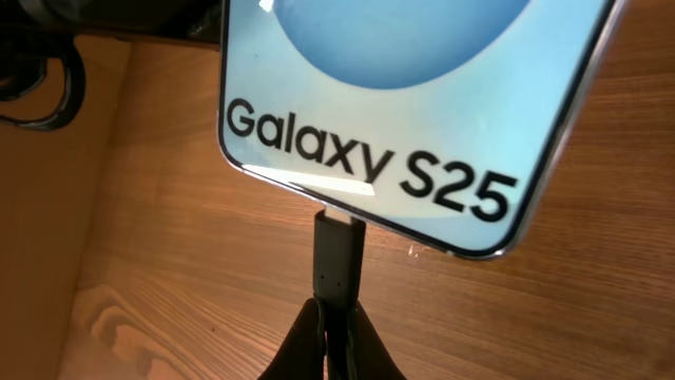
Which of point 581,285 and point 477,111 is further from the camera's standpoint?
point 581,285

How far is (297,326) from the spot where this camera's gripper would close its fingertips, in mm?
23

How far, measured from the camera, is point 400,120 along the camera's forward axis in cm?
6.1

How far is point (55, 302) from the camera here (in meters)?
0.717

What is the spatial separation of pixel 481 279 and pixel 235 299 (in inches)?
12.01

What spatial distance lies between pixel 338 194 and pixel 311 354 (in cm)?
3.1

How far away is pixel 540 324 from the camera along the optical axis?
254 mm

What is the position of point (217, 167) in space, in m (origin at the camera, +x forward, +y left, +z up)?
(0.516, 0.176, 0.033)

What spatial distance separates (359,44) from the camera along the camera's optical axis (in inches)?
2.45

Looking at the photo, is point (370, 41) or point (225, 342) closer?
point (370, 41)

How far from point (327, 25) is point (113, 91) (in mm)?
884

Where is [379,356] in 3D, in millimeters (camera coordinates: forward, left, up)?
(62, -8, -30)

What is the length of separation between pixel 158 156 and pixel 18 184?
29.5cm

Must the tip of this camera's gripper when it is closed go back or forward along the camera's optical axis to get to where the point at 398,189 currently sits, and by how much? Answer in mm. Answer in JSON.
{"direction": "back", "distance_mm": 31}

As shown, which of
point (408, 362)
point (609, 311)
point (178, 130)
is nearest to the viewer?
point (609, 311)

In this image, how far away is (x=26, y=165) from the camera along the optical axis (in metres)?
0.662

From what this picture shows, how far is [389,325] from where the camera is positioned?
321mm

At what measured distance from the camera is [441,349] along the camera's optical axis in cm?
29.1

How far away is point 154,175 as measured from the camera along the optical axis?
61.9 cm

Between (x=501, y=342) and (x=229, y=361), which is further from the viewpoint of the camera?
(x=229, y=361)

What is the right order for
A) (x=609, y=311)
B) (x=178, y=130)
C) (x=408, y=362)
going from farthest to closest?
(x=178, y=130) > (x=408, y=362) > (x=609, y=311)

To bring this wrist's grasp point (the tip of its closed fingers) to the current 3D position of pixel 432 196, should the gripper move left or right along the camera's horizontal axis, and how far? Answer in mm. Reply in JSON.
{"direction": "right", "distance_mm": 18}

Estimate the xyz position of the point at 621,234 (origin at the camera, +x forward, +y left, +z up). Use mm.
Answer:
(237, -202, -32)

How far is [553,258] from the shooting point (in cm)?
25.7

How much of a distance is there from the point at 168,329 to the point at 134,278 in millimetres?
141

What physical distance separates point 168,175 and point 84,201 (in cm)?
29.9

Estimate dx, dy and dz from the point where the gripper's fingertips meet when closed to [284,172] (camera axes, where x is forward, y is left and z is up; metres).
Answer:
(-0.019, 0.011, 0.038)
